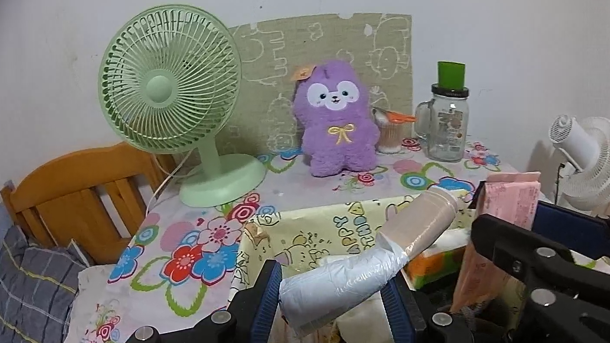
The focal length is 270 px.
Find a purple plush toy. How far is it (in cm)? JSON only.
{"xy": [337, 123], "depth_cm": 43.3}
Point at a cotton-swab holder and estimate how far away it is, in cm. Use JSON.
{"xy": [389, 134], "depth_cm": 49.8}
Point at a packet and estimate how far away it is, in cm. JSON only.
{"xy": [510, 200], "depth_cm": 10.8}
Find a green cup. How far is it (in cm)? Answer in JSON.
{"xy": [451, 76], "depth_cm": 39.5}
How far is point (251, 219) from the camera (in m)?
0.208
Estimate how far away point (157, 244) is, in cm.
34.0
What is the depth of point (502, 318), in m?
0.148
